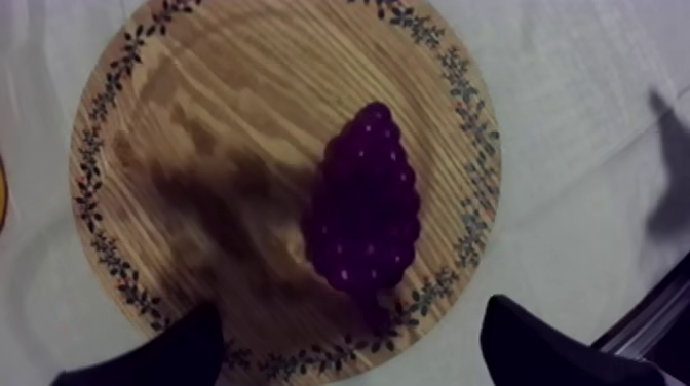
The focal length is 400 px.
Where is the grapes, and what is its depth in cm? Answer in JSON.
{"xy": [367, 200], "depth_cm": 27.3}
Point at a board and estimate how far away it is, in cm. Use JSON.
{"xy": [226, 91], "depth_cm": 27.5}
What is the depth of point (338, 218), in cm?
27.4
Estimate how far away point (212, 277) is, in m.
0.282
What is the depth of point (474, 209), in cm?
27.8
